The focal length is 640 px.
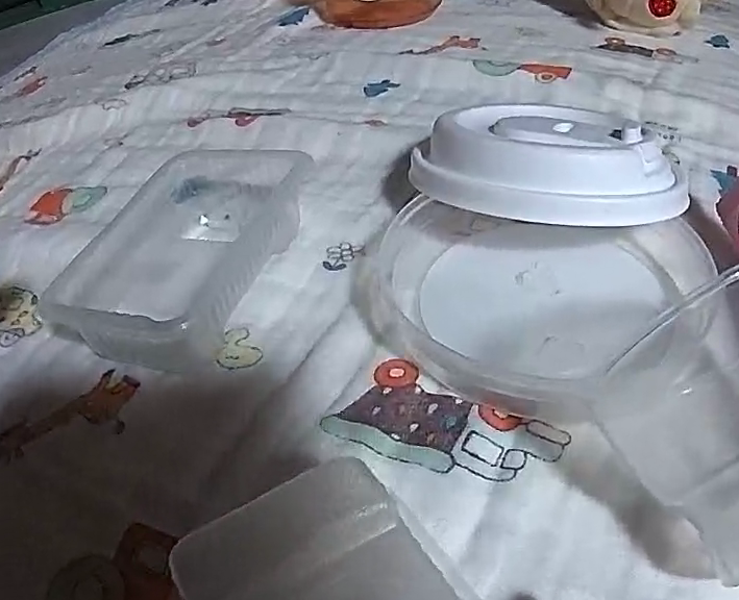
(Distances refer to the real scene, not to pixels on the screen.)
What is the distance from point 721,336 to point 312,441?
3.89 inches

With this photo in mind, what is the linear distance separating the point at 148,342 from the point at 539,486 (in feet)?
0.406

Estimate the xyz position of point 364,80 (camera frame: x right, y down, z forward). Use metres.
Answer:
(-0.003, -0.112, 0.312)

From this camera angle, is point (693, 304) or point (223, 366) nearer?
point (693, 304)

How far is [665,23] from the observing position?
1.099ft

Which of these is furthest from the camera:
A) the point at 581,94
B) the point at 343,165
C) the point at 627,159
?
the point at 581,94

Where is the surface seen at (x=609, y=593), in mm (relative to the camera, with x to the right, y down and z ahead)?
(51, 59, 117)

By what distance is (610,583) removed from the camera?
118 millimetres

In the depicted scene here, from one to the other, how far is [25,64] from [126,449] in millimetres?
500

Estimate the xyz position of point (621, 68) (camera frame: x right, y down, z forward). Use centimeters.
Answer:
(12.9, -12.9, 30.7)

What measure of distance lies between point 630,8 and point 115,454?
1.172 feet

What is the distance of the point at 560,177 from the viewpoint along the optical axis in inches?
6.83

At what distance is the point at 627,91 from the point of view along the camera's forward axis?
276 millimetres

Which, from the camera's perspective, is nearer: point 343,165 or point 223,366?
point 223,366

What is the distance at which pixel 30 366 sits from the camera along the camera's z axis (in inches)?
7.64

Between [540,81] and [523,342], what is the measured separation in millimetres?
167

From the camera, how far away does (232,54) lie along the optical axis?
0.378 meters

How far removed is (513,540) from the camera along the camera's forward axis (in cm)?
12.9

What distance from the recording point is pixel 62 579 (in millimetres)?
133

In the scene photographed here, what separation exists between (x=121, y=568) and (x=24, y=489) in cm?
4.5

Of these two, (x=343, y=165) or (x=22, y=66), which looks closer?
(x=343, y=165)

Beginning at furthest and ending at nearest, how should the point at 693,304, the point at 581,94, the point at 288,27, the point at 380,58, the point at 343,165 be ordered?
the point at 288,27 > the point at 380,58 > the point at 581,94 > the point at 343,165 > the point at 693,304

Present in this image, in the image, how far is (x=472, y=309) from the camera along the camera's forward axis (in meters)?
0.182
